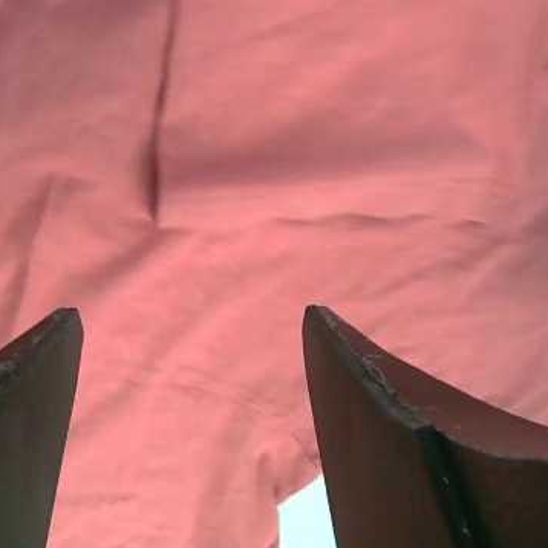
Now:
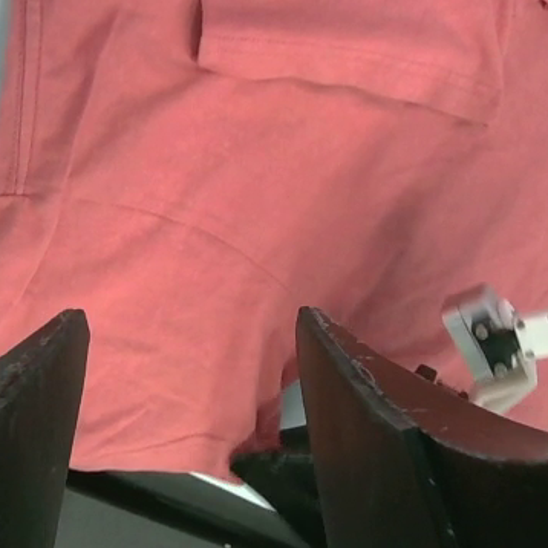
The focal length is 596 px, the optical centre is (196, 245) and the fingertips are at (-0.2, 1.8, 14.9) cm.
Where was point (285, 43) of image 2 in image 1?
[264, 180]
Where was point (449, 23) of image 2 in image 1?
[465, 125]
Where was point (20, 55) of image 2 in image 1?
out of view
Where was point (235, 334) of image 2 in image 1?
[219, 470]
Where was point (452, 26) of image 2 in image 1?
[468, 128]
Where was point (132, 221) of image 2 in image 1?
[93, 390]
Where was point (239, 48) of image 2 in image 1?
[207, 196]
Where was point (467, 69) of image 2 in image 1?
[483, 171]
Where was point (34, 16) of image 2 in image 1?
out of view
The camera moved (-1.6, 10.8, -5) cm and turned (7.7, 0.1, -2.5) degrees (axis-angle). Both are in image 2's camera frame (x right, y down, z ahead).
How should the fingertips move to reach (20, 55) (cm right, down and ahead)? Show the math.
Same point in image 1: out of view, so can't triangulate
Depth ≈ 25.2 cm
Right of the camera = (x - centre x) * depth / focal length = (20 - 196) * 25.2 / 596 = -7.4 cm
Down from the camera = (y - centre y) * depth / focal length = (55 - 245) * 25.2 / 596 = -8.0 cm
From the fingertips = (right, down, depth) - fingertips = (-7.4, -8.0, 25.2) - (-0.2, 1.8, 14.9) = (-7.2, -9.8, 10.3) cm
Would the fingertips close on that exact spot? no
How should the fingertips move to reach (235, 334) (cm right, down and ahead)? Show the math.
Same point in image 1: (219, 470)
Lens distortion: small
With the camera's turn undone = (219, 470) rotated by (-7.7, -0.1, 2.5) degrees = (207, 568)
Parallax in y = 568 - 334 = 234 px
Pixels from centre = 568 - 245 = 323 px
Depth = (focal length * move down - pixels from centre * move ahead) / parallax = (596 * 10.8 - 323 * (-5)) / 234 = (6436.8 - (-1615)) / 234 = 8051.8 / 234 = 34.4 cm
Right of the camera = (x - centre x) * depth / focal length = (235 - 196) * 34.4 / 596 = 2.3 cm
Down from the camera = (y - centre y) * depth / focal length = (334 - 245) * 34.4 / 596 = 5.1 cm
From the fingertips = (right, down, depth) - fingertips = (2.3, 5.1, 34.4) - (-0.2, 1.8, 14.9) = (2.5, 3.3, 19.5) cm
Would the fingertips close on that exact spot? no
